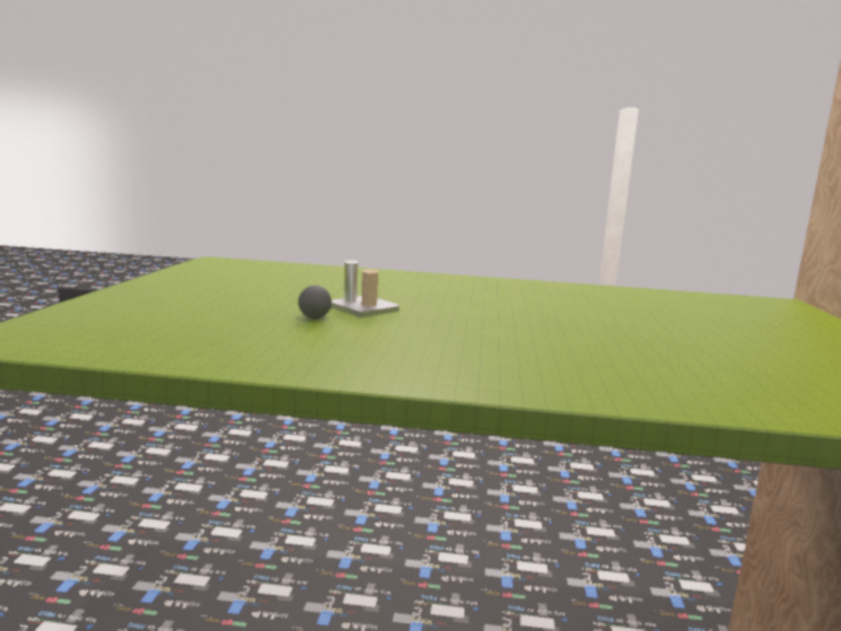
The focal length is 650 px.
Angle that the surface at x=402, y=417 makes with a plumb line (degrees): 0°
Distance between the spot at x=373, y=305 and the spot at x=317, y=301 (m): 0.092 meters
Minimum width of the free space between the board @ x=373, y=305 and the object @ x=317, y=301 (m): 0.031 meters
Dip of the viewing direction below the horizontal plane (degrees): 14°
